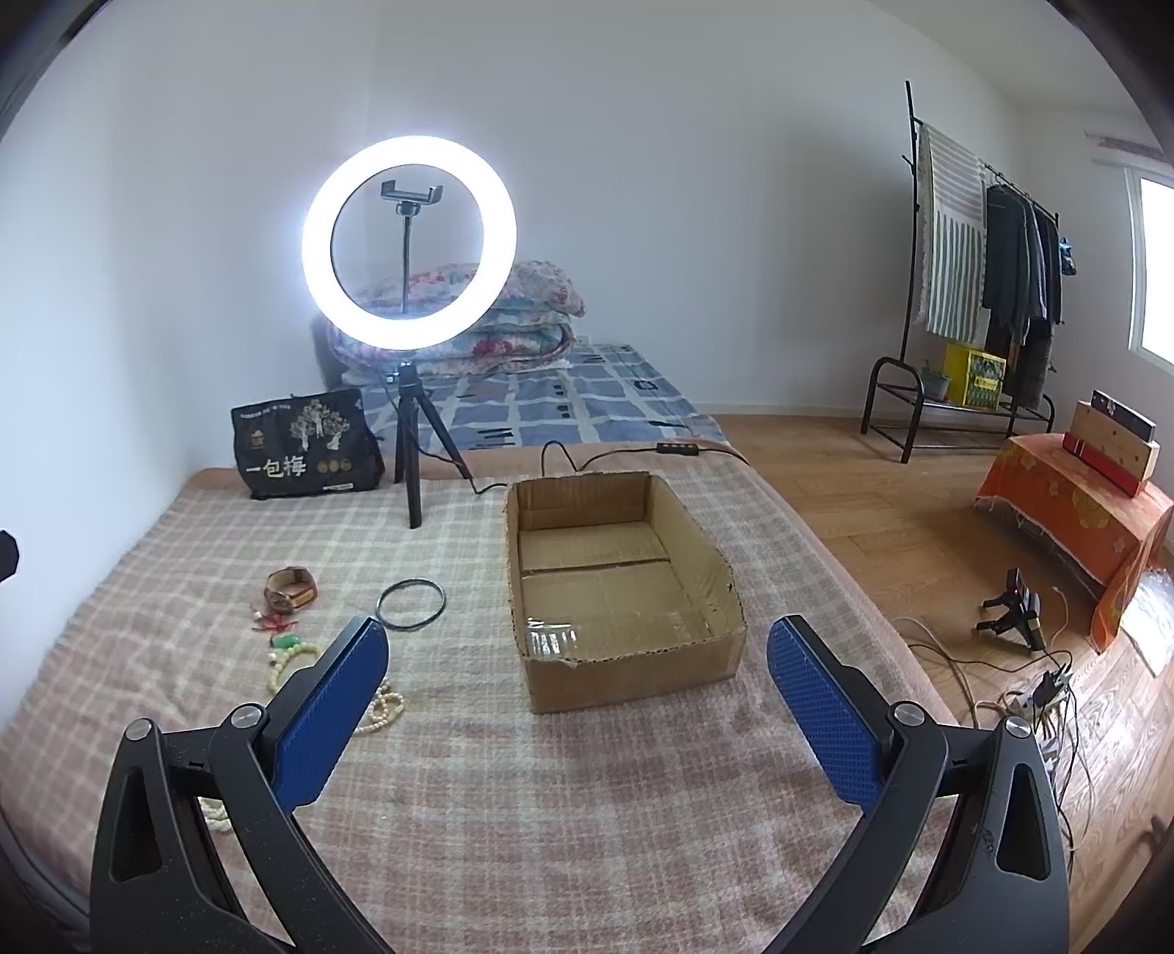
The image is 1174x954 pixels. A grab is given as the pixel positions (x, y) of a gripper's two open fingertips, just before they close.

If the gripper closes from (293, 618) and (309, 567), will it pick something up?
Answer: Yes

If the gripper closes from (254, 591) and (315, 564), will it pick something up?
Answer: No

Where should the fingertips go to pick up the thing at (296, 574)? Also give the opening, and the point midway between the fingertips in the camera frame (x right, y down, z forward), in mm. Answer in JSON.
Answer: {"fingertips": [[259, 606], [322, 578]], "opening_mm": 81, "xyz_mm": [-301, 109, 397]}

